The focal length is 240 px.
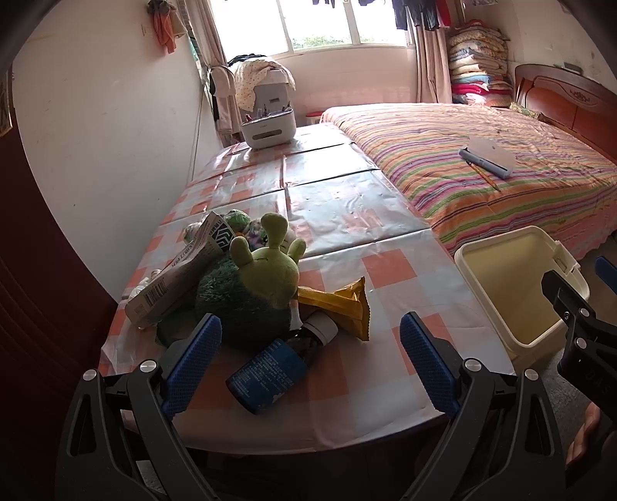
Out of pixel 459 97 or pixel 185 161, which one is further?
pixel 459 97

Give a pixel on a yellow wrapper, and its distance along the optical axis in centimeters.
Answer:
(339, 305), 21.2 centimeters

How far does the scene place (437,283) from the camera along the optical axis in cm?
25.3

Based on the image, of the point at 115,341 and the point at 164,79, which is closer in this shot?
the point at 115,341

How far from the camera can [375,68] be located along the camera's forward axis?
6.817ft

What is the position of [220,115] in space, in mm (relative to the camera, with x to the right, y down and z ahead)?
(-664, -1031, 1459)

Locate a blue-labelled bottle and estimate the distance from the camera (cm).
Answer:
(276,366), 17.8 cm

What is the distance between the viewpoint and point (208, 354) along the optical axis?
97mm

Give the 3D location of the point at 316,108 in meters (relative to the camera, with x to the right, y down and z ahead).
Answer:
(0.082, -1.696, 2.406)

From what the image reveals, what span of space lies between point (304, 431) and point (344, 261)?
213 mm

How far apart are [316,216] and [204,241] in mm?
222

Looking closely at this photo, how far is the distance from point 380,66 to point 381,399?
309.6cm

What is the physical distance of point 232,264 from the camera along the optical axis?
214 millimetres

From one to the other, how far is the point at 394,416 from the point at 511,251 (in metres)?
0.313

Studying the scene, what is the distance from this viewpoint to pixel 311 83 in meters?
2.191

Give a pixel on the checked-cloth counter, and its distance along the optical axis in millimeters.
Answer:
(347, 216), 390 millimeters

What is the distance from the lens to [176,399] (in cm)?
6.3

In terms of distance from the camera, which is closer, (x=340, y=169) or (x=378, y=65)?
(x=340, y=169)

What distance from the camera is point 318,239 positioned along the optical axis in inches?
14.16

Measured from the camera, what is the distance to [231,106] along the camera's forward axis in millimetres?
1511
